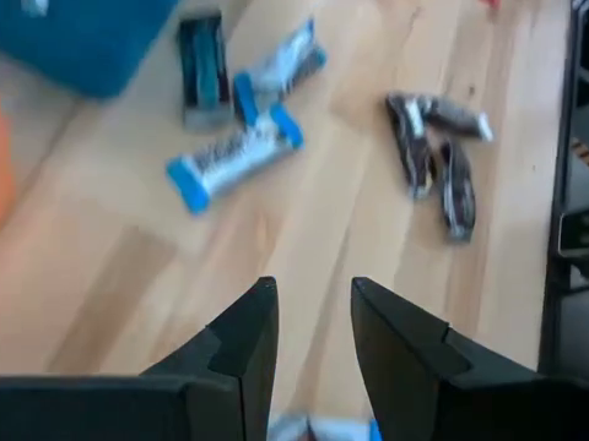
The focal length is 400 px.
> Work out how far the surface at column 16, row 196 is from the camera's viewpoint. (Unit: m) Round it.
0.21 m.
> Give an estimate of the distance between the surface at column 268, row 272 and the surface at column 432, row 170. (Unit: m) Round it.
0.16 m.
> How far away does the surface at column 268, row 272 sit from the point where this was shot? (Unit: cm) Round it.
25 cm.
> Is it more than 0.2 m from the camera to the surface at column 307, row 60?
Yep.
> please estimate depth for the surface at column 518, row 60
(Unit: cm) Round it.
41 cm.
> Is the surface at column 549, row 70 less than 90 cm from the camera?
Yep.
